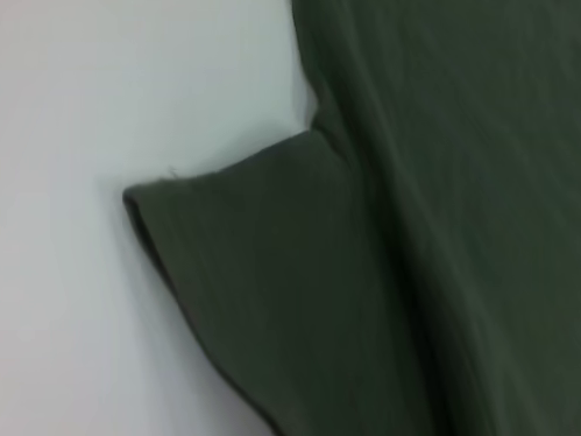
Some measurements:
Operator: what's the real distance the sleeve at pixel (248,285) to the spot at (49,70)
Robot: 88mm
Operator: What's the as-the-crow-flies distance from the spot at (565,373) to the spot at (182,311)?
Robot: 161mm
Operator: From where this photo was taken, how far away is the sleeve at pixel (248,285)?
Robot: 219mm
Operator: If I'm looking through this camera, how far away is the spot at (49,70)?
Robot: 211mm
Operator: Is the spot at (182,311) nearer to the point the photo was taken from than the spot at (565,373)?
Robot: yep
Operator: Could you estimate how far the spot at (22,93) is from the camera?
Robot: 202mm
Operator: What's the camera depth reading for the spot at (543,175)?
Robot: 336mm
